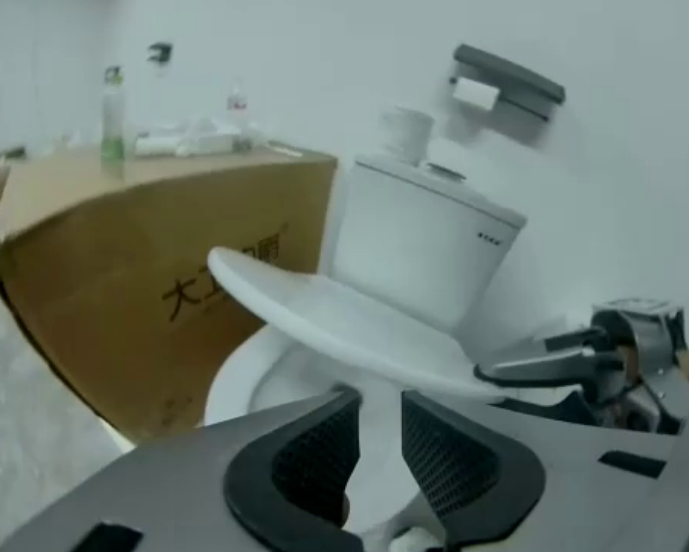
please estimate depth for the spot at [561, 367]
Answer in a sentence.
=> Seen from the camera, the spot at [561, 367] lies at a depth of 4.9 inches.
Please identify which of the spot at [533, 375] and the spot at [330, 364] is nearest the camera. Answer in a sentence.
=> Between the spot at [533, 375] and the spot at [330, 364], the one closer to the camera is the spot at [533, 375].
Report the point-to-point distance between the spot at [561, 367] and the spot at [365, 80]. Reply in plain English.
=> Straight-line distance, the spot at [561, 367] to the spot at [365, 80]: 31.4 inches.
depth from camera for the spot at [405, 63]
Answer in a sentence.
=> In this image, the depth of the spot at [405, 63] is roughly 19.5 inches.
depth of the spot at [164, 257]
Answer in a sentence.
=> The picture puts the spot at [164, 257] at a depth of 14.2 inches.
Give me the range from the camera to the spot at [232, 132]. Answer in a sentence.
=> The distance between the lens and the spot at [232, 132] is 22.6 inches.
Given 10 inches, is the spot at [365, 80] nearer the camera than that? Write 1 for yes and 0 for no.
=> 0
